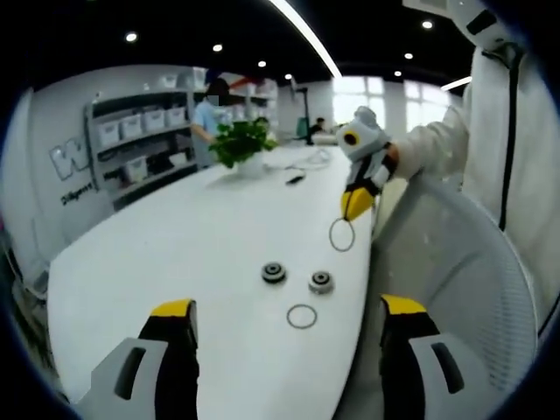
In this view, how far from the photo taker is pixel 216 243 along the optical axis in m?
0.433

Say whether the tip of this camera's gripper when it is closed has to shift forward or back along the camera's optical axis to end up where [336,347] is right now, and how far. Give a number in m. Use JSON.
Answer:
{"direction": "forward", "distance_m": 0.076}

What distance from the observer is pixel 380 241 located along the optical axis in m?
0.371

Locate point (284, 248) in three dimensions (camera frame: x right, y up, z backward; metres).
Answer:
(0.001, -0.072, -0.400)

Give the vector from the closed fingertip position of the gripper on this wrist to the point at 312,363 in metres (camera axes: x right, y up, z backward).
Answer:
(0.032, -0.126, -0.060)

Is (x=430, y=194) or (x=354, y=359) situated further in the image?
(x=430, y=194)

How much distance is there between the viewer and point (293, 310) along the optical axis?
0.257 metres

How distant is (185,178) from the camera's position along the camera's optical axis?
3.817ft

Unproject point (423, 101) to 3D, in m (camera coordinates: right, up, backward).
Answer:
(3.702, 3.049, -3.207)

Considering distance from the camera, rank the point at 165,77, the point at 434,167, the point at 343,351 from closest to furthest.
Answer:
the point at 343,351, the point at 434,167, the point at 165,77

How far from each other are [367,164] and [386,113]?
5.153m

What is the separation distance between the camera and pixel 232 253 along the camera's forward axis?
396 mm

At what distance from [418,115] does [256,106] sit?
422.0 centimetres

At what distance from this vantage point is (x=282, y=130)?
500.9 cm

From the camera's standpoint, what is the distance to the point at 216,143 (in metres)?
0.836

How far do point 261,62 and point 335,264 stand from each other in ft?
14.399

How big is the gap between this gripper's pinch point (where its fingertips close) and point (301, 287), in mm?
195

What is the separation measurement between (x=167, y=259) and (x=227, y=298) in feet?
0.710

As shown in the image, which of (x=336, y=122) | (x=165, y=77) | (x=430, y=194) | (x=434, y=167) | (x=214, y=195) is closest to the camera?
(x=430, y=194)

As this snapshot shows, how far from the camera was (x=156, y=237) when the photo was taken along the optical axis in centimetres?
47.6

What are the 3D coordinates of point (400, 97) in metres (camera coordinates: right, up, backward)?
(3.092, 3.141, -3.505)

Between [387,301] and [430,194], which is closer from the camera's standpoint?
[387,301]

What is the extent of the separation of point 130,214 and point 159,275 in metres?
0.603

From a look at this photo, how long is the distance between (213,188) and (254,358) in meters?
0.800

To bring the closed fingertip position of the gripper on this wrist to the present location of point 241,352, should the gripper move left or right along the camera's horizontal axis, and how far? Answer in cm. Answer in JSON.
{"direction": "left", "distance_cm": 6.2}

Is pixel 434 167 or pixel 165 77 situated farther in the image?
pixel 165 77

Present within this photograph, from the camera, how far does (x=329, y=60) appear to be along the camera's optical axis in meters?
2.888
